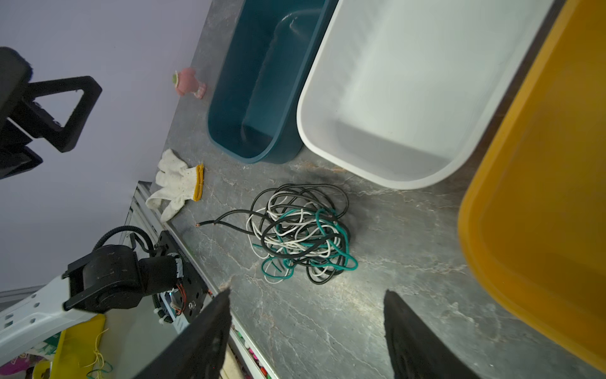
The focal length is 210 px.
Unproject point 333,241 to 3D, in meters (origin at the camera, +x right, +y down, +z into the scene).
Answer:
(0.030, 0.060, 0.228)

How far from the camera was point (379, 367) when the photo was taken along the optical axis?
21.3cm

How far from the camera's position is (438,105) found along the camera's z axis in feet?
0.692

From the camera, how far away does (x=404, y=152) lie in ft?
0.734

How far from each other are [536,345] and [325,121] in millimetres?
255

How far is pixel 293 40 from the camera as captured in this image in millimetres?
334

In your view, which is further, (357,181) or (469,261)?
(357,181)

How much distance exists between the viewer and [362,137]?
0.251m

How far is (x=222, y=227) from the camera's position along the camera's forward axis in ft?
1.241

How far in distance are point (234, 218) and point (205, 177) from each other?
0.121 m

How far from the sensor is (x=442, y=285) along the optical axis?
0.194 m

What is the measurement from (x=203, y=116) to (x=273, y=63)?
0.209 m

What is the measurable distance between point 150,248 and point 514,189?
64.1 centimetres

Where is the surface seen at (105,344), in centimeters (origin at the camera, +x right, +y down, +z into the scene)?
(-55.0, 41.4, 57.9)

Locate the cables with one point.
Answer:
(299, 233)

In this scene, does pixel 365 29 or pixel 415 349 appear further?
pixel 365 29

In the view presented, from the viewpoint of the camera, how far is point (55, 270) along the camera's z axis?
0.537 m

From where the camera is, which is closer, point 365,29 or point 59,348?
point 365,29
